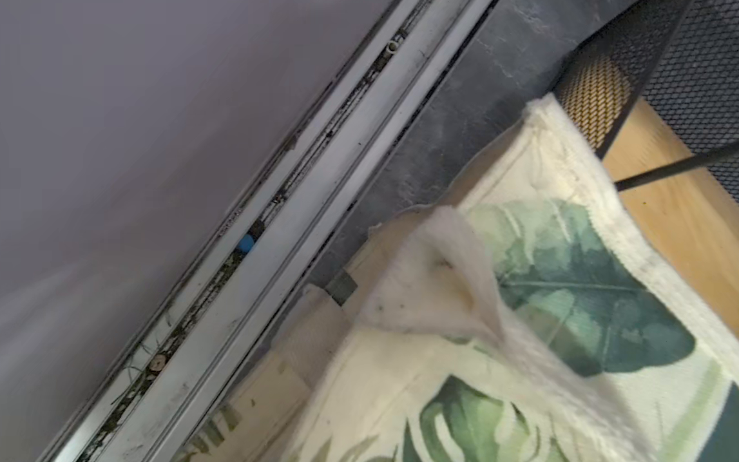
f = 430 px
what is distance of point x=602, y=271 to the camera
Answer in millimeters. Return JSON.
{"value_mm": 137}
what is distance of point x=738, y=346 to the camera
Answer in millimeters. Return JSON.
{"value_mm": 149}
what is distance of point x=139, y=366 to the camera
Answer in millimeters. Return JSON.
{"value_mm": 242}
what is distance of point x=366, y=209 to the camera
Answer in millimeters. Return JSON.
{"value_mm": 246}
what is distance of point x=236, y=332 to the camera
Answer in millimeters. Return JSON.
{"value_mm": 257}
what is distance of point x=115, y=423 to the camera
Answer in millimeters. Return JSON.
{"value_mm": 235}
